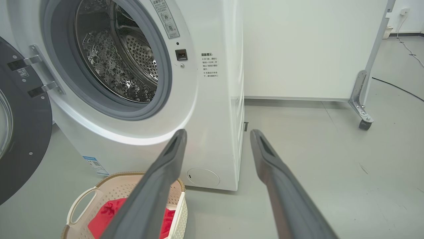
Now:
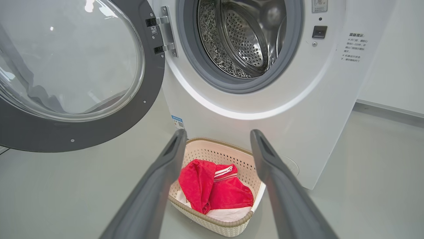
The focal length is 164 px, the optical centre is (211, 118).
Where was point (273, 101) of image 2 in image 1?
[172, 121]
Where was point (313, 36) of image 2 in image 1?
[178, 59]
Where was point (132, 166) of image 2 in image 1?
[45, 229]
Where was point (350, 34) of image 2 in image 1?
[202, 54]
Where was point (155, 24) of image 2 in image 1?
[23, 65]
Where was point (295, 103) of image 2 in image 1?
[187, 119]
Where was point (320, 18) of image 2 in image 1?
[177, 43]
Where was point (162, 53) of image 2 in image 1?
[42, 94]
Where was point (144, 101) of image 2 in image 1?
[30, 153]
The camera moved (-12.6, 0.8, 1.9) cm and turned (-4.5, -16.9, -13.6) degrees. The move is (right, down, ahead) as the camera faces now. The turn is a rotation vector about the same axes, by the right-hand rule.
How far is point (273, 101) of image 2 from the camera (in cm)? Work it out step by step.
Same point in image 1: (172, 121)
Lens distortion: small
With the camera's turn undone = (172, 121) rotated by (4.5, 16.9, 13.6) degrees = (223, 105)
Disparity in x = 223 - 273 = -50 px
Pixels from centre = 223 - 211 = 12 px
Depth = (focal length * move right - pixels from centre * move ahead) / disparity = (164 * (-12.6) - 12 * 1.9) / (-50) = (-2066.4 - 22.8) / (-50) = -2089.2 / (-50) = 41.8 cm
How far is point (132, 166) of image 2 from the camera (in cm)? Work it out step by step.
Same point in image 1: (45, 229)
Lens distortion: too large to triangulate
Depth by eye: about 66.0 cm
